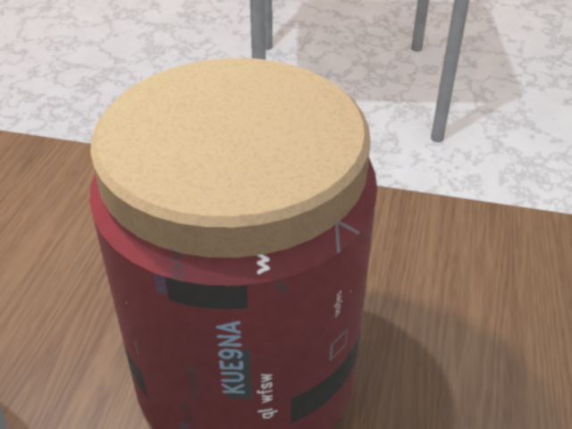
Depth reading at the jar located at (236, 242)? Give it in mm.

185

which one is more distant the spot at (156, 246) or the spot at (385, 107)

spot at (385, 107)

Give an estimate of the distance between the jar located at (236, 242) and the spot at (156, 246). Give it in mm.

24

